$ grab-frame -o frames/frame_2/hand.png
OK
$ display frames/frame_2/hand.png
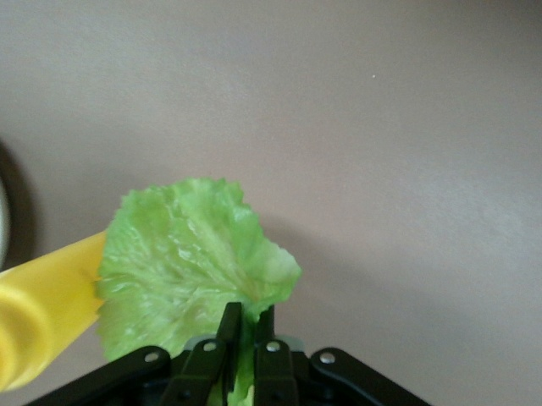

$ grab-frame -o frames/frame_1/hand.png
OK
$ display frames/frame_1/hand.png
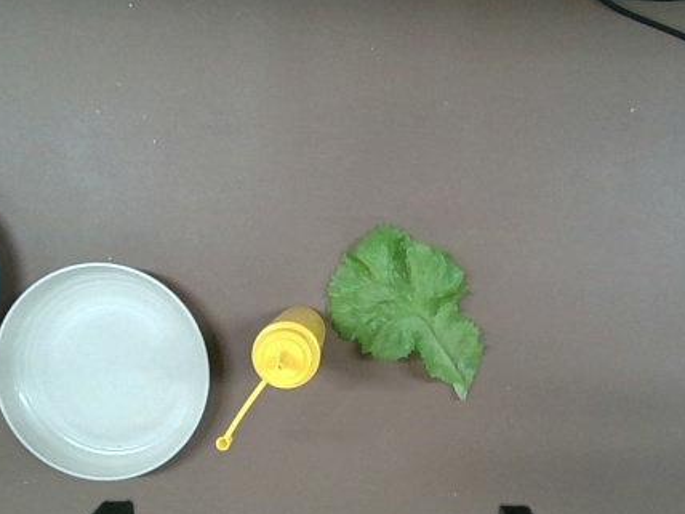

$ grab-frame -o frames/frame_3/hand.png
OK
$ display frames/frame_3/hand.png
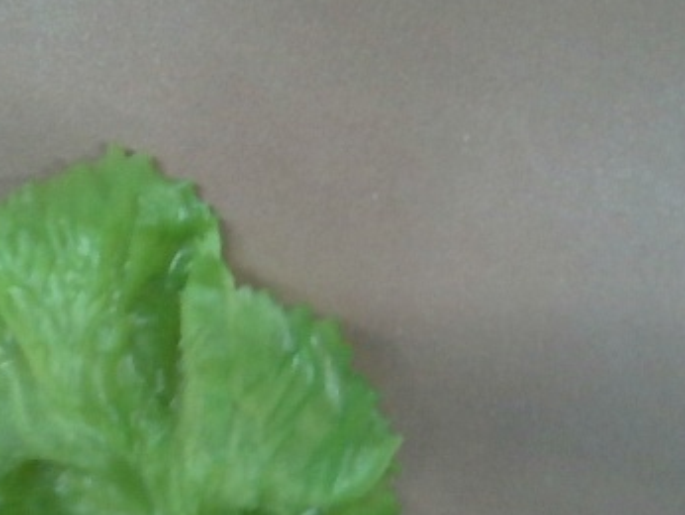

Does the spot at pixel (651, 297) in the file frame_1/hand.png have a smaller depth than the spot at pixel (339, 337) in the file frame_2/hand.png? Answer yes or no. no
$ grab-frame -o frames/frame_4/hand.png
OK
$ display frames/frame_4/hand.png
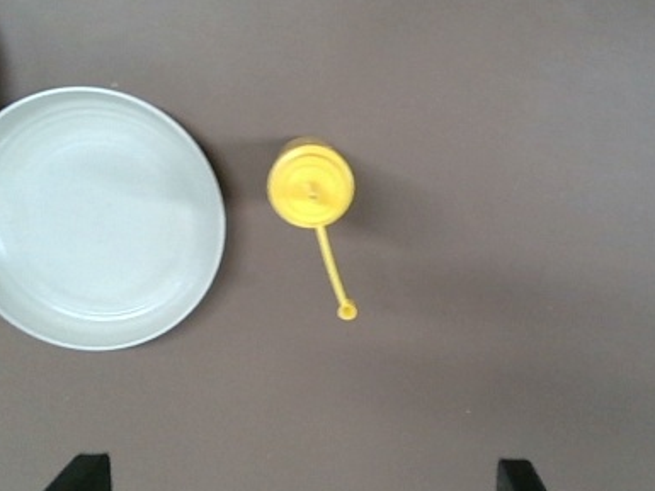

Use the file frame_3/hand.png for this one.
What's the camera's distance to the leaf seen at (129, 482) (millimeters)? about 158mm
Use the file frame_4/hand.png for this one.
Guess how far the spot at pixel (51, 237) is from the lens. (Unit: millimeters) about 512mm
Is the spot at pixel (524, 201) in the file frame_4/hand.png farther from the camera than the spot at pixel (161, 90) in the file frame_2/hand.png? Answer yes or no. yes
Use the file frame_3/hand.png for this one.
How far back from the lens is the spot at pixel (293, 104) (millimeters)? about 166mm
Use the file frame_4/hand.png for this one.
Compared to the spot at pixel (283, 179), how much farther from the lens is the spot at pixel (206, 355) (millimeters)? about 176mm
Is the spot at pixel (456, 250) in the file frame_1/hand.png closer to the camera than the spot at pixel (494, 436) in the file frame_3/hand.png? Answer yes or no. no
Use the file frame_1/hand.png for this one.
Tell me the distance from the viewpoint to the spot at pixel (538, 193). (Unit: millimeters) about 559mm
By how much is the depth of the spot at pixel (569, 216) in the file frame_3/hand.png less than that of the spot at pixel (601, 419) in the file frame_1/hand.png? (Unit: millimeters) 383mm
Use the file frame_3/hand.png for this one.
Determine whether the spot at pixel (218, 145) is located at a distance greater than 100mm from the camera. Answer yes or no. yes
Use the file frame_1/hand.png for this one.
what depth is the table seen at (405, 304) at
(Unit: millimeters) about 554mm
